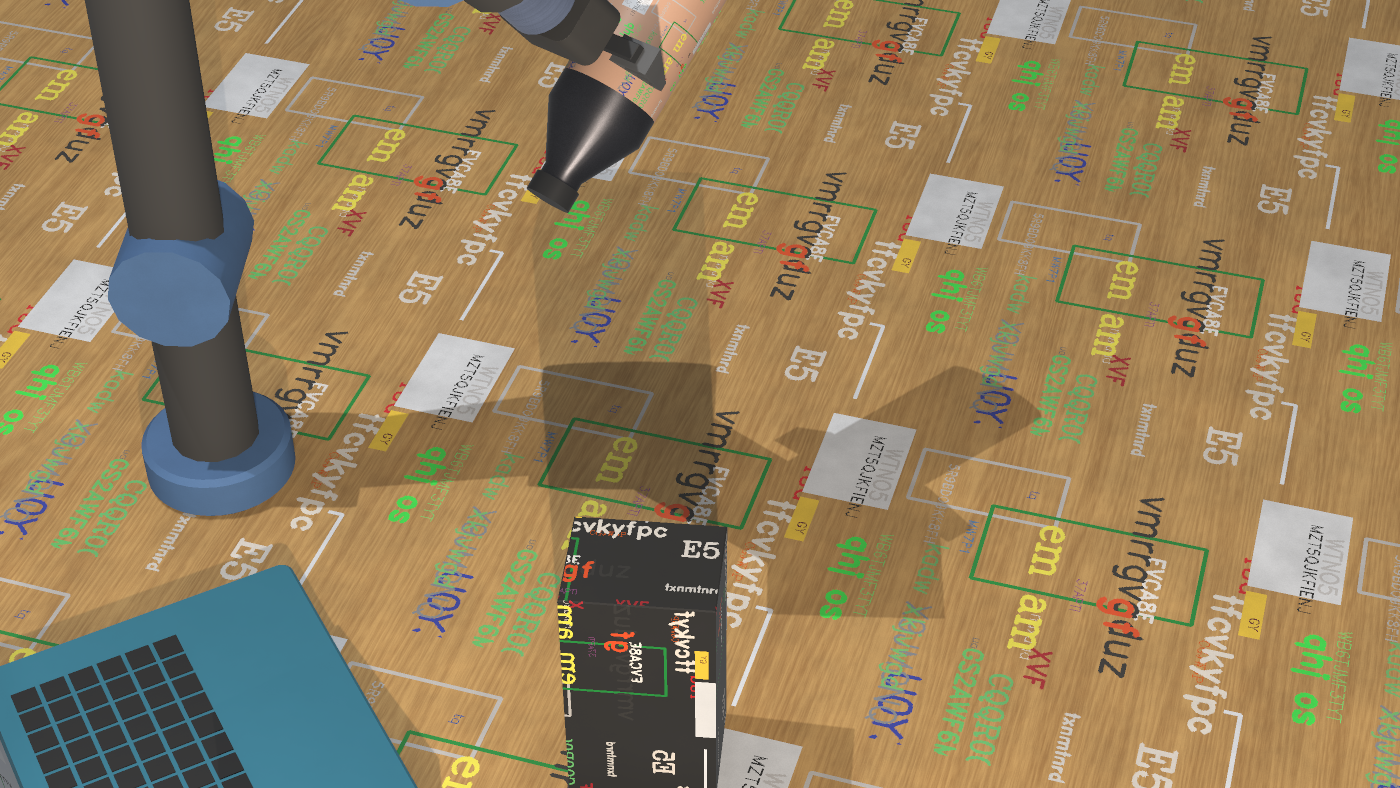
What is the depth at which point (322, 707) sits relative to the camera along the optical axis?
148.6cm

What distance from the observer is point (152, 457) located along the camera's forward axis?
1630 millimetres

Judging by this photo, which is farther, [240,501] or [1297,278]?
[1297,278]

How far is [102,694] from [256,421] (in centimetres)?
23.8

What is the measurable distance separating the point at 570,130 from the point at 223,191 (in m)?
0.279

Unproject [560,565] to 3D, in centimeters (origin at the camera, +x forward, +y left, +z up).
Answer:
(159.7, 9.6, -11.8)

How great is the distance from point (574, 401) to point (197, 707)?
385 mm

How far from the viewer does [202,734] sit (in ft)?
4.816

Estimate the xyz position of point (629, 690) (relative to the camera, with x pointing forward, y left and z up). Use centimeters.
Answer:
(138.4, 4.2, -17.7)

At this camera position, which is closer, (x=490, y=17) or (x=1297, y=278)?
(x=1297, y=278)

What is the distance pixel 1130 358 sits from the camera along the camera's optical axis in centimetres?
176.0

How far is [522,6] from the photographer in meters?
1.325

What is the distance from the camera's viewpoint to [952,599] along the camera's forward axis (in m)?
1.572

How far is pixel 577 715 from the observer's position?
4.606ft

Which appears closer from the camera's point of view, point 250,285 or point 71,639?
point 71,639

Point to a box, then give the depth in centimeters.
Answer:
[644, 653], 136.1 centimeters

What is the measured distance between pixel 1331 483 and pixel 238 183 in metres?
0.912

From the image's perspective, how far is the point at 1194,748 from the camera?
147.3cm
